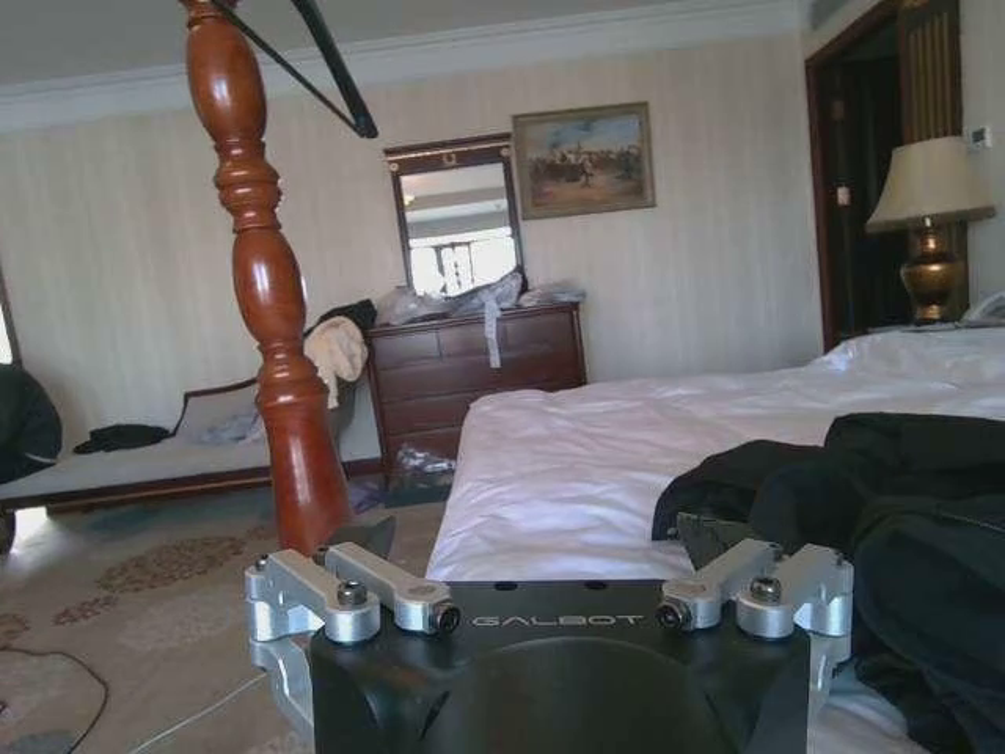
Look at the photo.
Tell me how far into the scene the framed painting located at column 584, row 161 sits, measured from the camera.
146.1in
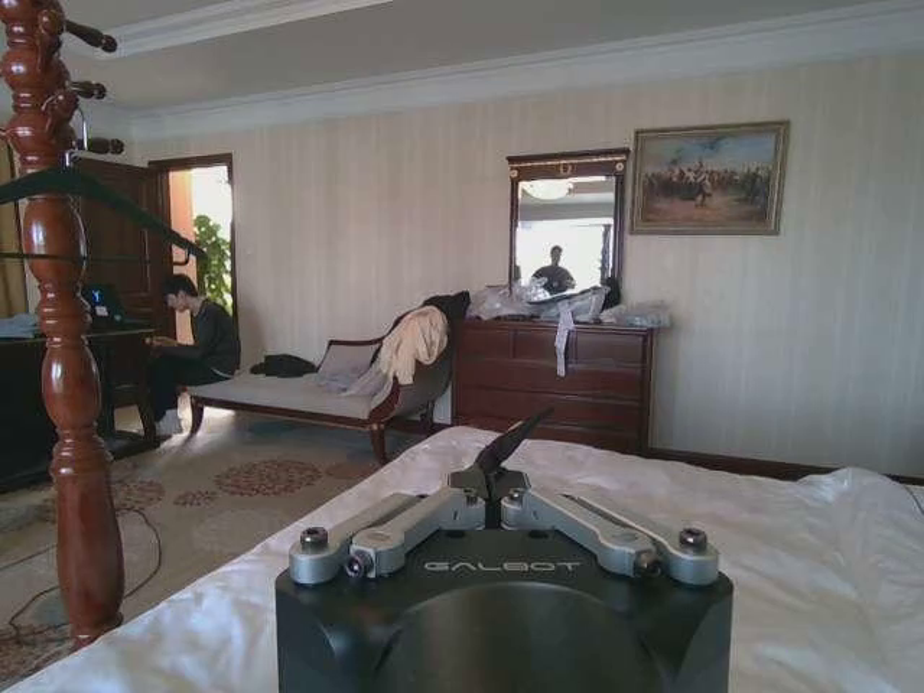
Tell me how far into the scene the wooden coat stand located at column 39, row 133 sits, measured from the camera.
33.8in
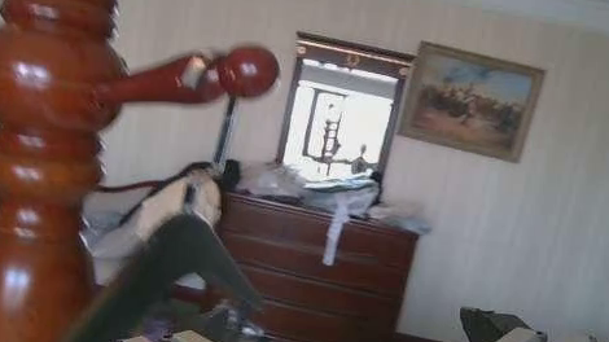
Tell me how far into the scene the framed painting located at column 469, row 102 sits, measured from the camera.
129.8in
